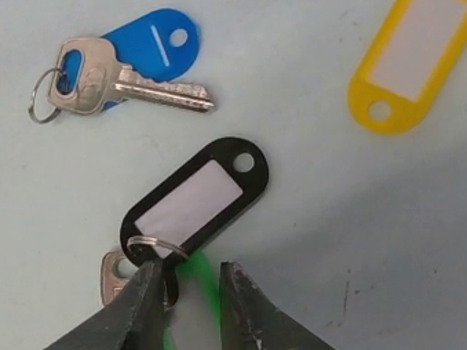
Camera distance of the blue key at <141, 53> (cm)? The blue key at <141, 53> has a depth from the camera of 16.4 cm.
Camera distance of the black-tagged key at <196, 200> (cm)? The black-tagged key at <196, 200> has a depth from the camera of 15.5 cm.
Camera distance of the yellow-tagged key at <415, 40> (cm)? The yellow-tagged key at <415, 40> has a depth from the camera of 14.7 cm.
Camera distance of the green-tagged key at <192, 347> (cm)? The green-tagged key at <192, 347> has a depth from the camera of 15.4 cm.
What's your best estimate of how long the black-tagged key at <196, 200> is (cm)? Judging from the image, the black-tagged key at <196, 200> is about 4.9 cm long.
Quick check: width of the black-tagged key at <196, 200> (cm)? In reality, the black-tagged key at <196, 200> is 2.2 cm wide.
